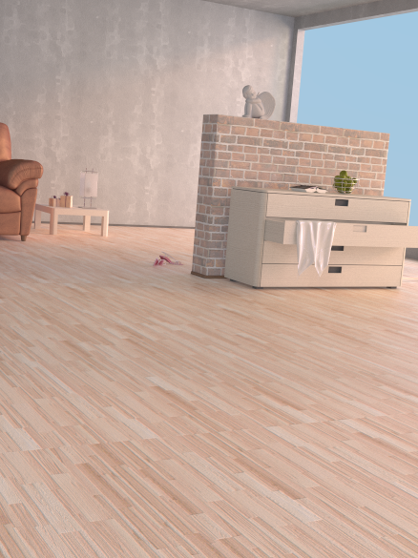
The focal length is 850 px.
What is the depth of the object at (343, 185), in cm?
568.2
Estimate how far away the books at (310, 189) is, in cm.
547.5
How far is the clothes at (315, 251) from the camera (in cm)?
511.7
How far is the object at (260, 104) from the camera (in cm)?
561.0
